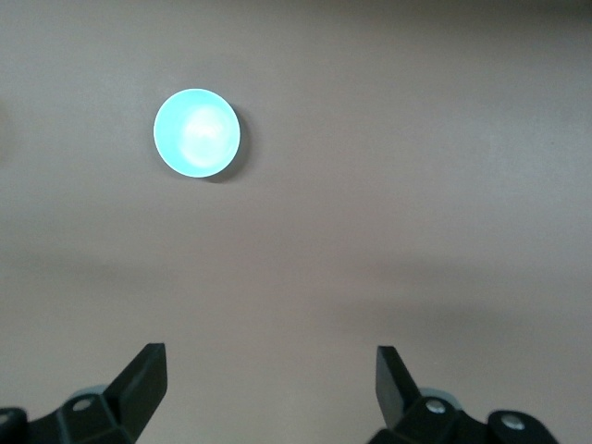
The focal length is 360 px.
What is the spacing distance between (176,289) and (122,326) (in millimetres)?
113

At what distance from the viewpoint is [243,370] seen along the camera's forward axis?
0.591 meters

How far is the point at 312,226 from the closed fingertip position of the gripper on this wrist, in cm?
39.5

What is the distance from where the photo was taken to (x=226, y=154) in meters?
0.528

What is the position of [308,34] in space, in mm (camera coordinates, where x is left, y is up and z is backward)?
(-15, 273, -514)

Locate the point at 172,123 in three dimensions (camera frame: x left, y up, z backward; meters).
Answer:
(0.181, 0.144, -0.513)

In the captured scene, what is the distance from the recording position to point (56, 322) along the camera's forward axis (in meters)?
0.584

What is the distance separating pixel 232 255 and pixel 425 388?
36.8 centimetres

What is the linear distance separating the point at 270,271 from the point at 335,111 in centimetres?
26.3

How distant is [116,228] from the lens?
56.0cm

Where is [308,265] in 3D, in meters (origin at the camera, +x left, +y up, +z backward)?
(-0.016, -0.065, -0.562)

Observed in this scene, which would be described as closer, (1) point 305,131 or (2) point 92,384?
(1) point 305,131

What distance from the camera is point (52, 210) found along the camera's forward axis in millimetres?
557

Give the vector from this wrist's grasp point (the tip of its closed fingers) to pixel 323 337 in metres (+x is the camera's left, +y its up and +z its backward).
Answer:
(-0.051, -0.124, -0.415)

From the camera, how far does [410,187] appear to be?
1.779 ft

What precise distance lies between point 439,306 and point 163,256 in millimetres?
446

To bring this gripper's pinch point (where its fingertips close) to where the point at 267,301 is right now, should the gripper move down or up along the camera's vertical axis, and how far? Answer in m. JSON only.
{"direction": "down", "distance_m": 0.064}

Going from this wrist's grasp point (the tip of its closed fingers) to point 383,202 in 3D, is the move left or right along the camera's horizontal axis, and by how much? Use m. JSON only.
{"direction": "right", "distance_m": 0.140}

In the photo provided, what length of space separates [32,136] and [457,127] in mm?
642

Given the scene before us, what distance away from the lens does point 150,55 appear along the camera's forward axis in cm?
52.1

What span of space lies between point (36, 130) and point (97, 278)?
245 millimetres

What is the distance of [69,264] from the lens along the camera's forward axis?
569mm

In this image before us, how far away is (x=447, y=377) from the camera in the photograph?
585mm

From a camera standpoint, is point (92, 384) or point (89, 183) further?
point (92, 384)
